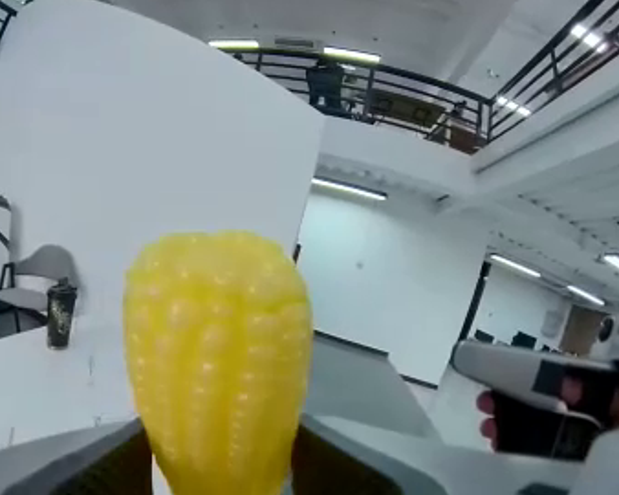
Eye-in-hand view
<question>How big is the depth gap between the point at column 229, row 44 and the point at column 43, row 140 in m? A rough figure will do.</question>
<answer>4.1 meters, approximately.</answer>
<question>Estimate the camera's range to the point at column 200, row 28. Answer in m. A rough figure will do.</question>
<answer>Estimated at 5.6 meters.</answer>
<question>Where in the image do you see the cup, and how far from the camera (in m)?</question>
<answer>column 61, row 314, 0.5 meters</answer>
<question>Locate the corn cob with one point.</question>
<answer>column 218, row 380</answer>
